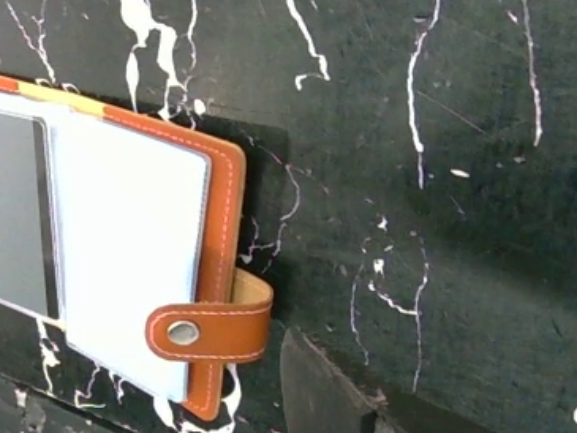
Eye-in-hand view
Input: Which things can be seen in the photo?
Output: Brown card holder, dark gripper part
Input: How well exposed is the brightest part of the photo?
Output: The white panel is very bright and looks washed out.
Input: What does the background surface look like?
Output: It is a dark, marble-like surface with irregular white veins.
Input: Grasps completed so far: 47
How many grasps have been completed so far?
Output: 47 grasps
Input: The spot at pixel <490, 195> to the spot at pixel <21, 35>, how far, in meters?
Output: roughly 0.166 metres
